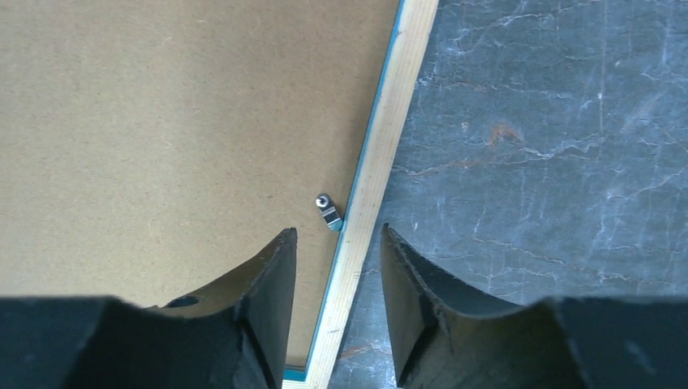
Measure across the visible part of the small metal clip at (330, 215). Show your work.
Real size ≈ 2.1 cm
Opposite edges: (320, 195), (338, 230)
Size in pixels = √((338 − 320)² + (230 − 195)²) = 39 px
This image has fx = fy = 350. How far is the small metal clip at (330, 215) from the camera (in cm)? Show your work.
Depth = focal length × real size ÷ size in pixels = 350 × 2.1 ÷ 39 = 18.8 cm
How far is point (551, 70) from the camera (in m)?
0.176
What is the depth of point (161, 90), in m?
0.156
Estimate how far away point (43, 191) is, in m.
0.170
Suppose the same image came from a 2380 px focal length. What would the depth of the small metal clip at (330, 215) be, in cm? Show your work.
Depth = focal length × real size ÷ size in pixels = 2380 × 2.1 ÷ 39 = 128.2 cm
